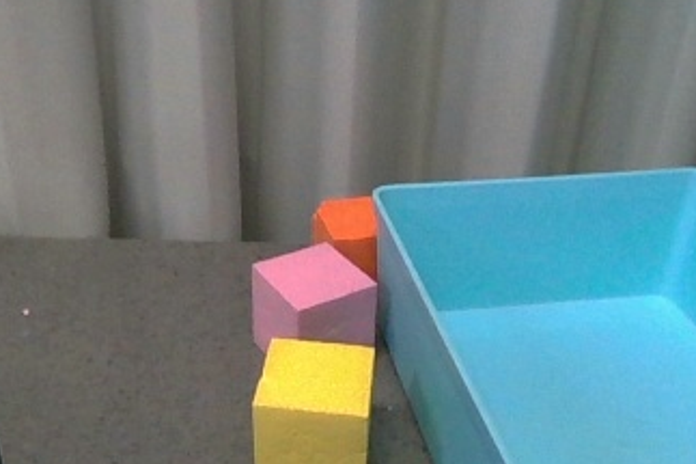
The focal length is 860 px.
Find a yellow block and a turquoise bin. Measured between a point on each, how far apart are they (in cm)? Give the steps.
Yellow block: pixel (311, 411), depth ~ 42.8 cm
Turquoise bin: pixel (582, 324), depth ~ 60.6 cm
Gap in the image plane ~ 20.3 cm
Depth gap = 60.6 - 42.8 = 17.8 cm
Distance = sqrt(gap in the image plane**2 + depth gap**2) = sqrt(20.3**2 + 17.8**2) = 27.0 cm
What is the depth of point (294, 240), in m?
0.764
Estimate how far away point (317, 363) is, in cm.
46.1
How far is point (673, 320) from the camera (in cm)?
61.0
